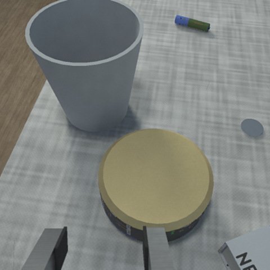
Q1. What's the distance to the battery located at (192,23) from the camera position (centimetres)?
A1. 36.8 cm

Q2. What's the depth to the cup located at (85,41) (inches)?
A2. 10.7 in

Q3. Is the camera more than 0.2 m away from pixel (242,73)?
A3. yes

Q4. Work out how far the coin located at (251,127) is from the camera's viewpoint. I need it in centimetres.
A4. 27.9 cm

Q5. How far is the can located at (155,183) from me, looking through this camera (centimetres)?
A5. 20.7 cm

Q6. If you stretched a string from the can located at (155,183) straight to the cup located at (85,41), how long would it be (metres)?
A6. 0.150 m

